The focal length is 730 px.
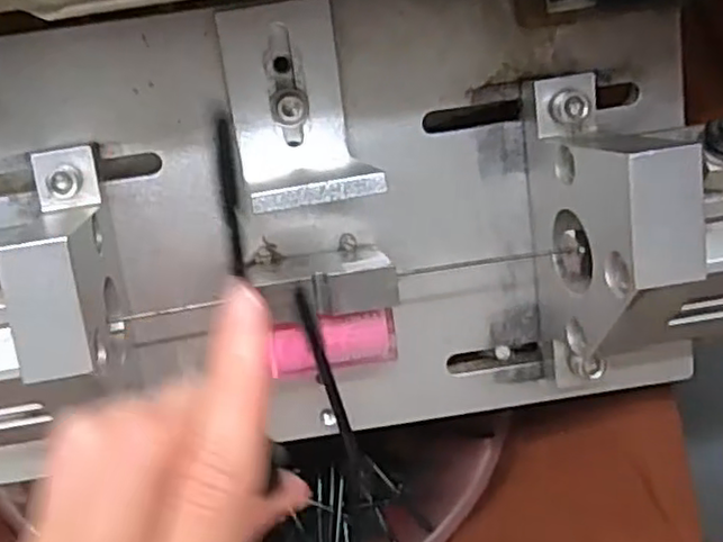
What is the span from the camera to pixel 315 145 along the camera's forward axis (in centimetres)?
24.6

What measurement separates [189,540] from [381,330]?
11.3 centimetres

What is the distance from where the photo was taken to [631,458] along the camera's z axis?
44.8 centimetres

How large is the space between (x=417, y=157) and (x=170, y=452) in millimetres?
145

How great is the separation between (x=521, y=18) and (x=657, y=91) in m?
0.057

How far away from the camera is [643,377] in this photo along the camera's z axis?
11.77 inches

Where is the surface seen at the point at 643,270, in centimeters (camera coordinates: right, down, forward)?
(7.4, -0.1, 21.2)

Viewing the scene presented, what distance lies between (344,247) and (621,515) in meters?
0.269

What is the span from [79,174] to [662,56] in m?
0.204

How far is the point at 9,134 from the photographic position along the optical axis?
0.232m

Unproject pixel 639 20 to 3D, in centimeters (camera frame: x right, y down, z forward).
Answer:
(9.3, -8.7, 26.4)

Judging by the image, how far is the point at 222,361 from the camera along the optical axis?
0.158 metres

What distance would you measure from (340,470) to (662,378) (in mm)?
226

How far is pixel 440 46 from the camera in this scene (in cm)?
25.4

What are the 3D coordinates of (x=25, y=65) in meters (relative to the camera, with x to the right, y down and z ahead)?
(-0.113, -0.069, 0.228)

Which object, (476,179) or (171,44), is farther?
(476,179)

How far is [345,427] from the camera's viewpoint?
0.264 m

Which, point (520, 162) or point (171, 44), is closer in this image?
point (171, 44)

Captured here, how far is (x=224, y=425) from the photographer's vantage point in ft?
0.515

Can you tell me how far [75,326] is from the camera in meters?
0.184
